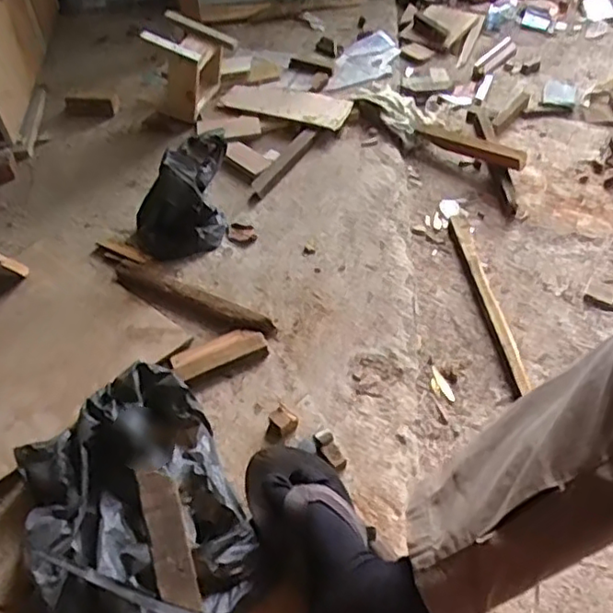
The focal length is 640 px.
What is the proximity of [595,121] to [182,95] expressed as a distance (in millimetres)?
874

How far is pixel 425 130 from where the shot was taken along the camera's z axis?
1.30 meters

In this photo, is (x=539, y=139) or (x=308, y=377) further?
(x=539, y=139)

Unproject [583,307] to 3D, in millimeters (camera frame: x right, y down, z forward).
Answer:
(438, 2, 1008)

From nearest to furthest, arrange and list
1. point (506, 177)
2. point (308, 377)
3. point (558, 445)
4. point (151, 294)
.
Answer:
point (558, 445)
point (308, 377)
point (151, 294)
point (506, 177)

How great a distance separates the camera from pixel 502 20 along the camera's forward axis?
1.62 meters

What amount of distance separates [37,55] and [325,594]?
4.678 feet

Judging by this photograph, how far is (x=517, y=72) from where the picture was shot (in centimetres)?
150.0

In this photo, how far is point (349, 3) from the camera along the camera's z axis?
1690mm

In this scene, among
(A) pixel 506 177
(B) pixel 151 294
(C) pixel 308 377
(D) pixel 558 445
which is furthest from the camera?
(A) pixel 506 177

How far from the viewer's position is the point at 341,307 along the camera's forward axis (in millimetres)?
990

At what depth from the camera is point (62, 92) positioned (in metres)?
1.42

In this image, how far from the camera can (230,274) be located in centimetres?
105.2

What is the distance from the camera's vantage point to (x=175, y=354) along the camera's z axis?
0.94 metres

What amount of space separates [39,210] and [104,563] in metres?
0.76

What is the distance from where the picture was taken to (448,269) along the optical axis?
1085 mm

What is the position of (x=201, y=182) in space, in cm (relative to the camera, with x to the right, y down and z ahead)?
(-17.7, -20.8, 106.7)

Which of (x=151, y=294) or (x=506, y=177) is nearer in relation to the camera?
(x=151, y=294)

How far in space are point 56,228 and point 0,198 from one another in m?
0.17

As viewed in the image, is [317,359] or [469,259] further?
[469,259]

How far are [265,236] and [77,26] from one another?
100.0 centimetres

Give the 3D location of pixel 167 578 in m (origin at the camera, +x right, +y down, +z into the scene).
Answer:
(-0.115, 0.225, 0.527)

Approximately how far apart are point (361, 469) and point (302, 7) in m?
1.35
